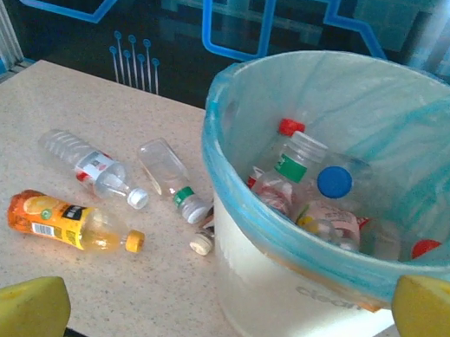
**Taking the blue cap at 334,181 as the reference point, is the small white loose cap at 200,244 to the right or to the left in the picture?**
Left.

**To head to the small white loose cap at 200,244, should the blue cap at 334,181 move down or up in the image?**
Down.

**Does the blue cap at 334,181 measure over 20 mm across? Return a boolean.**
True

**Okay, so there's the small white loose cap at 200,244. Is the blue cap at 334,181 closer to the camera than that, or farther?**
Closer.

